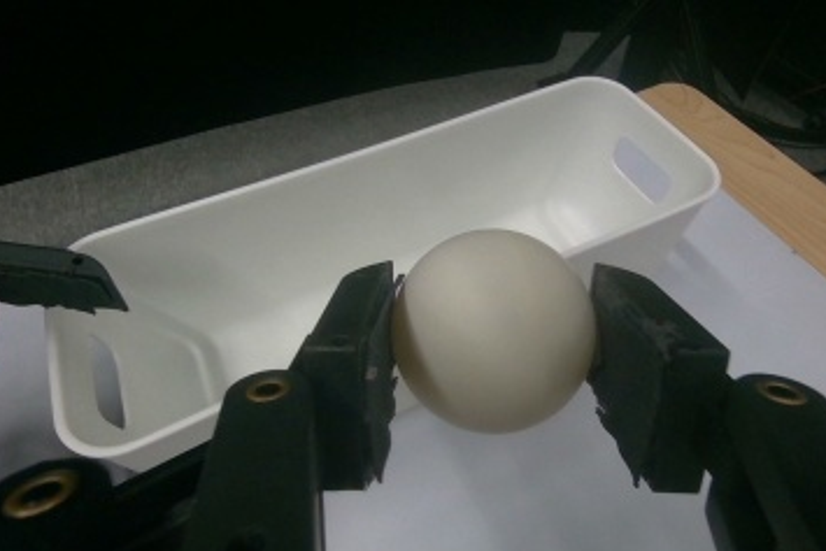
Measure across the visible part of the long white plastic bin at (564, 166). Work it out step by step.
Real size ≈ 27.9 cm
Edge pixels: (52, 378), (675, 132)
Size in the image = √((675 − 52)² + (378 − 132)²) = 670 px
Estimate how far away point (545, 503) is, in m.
0.238
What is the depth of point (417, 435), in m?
0.254
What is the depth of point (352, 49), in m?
1.174
